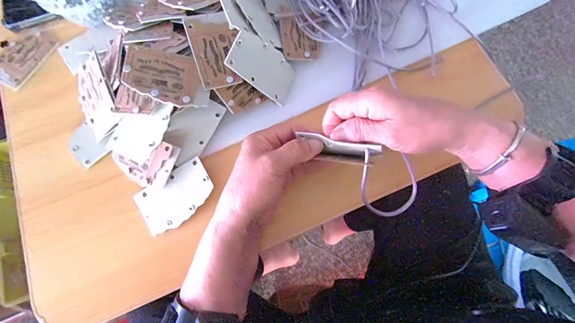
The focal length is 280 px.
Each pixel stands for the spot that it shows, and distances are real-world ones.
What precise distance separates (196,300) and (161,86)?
20.7cm

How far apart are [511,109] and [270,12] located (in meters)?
0.320

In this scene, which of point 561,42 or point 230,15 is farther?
point 561,42

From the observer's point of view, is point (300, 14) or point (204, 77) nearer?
point (204, 77)

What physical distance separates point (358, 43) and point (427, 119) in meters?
0.164

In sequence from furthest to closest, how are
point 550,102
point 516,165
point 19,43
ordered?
point 550,102 > point 19,43 > point 516,165

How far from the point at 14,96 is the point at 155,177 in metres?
0.228

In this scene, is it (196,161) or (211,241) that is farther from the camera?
(196,161)

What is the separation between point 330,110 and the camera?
271 millimetres

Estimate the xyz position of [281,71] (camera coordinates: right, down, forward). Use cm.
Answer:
(-0.7, -10.9, 34.2)

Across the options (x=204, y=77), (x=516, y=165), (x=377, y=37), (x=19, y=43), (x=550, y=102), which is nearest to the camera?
(x=516, y=165)

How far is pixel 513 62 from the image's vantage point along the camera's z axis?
3.960ft

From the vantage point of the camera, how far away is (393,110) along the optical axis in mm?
239

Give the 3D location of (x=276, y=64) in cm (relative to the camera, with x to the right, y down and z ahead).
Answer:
(-1.4, -11.5, 33.5)

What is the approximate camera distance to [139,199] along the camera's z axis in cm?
32.2

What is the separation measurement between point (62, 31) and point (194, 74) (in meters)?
0.246

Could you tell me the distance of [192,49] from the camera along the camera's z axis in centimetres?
30.1

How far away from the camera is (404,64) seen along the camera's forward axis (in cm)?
35.1

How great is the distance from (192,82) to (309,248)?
810 millimetres

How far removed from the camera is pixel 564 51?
1.191m

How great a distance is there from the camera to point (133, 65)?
28.5cm

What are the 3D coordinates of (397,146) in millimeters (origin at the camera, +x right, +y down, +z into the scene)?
(96, -13, 246)

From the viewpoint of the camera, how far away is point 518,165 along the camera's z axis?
0.780 ft
